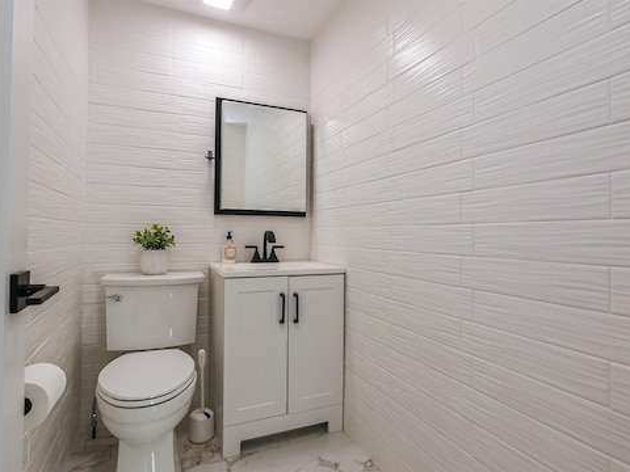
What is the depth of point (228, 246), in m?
2.041
